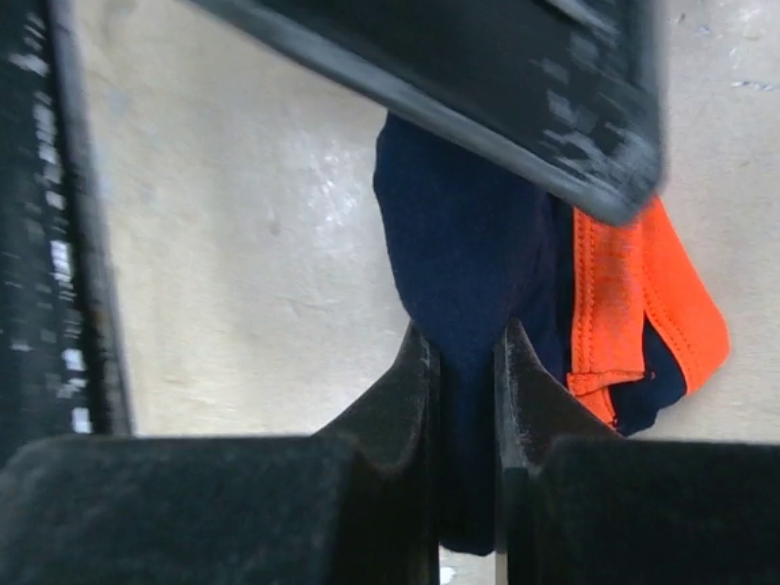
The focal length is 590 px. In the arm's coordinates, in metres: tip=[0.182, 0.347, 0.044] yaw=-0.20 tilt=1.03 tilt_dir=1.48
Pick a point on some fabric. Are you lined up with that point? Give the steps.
Fabric: pixel (484, 236)
Spot straight below the gripper: (492, 332)
Error right in the image ≈ 0.008 m
Error up in the image ≈ 0.019 m
Image right, in the arm's axes = (cos(yaw), sin(yaw)) = (cos(-0.20), sin(-0.20)) = (0.980, -0.199)
Image up, in the arm's axes = (-sin(yaw), cos(yaw)) = (0.199, 0.980)
Move = error right * image right + error up * image up = 0.008 * (0.980, -0.199) + 0.019 * (0.199, 0.980) = (0.012, 0.017) m
New position = tip + move = (0.182, 0.347) + (0.012, 0.017) = (0.194, 0.364) m
Distance to move = sqrt(0.012^2 + 0.017^2) = 0.021 m
Lined up (within 0.02 m)? 0.021 >= 0.02, so no
